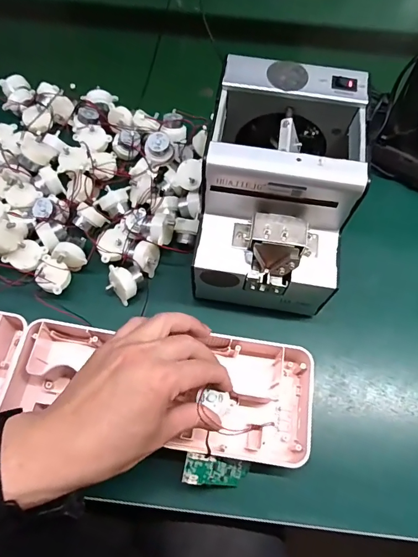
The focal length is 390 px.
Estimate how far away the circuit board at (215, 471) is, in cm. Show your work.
Opposite edges: (183, 465), (245, 475)
Real size: about 5.2 cm
Size in the image = sqrt((245 - 183)^2 + (475 - 465)^2) = 63 px
Distance = focal length * real size / size in the image = 390 * 5.2 / 63 = 32.2 cm
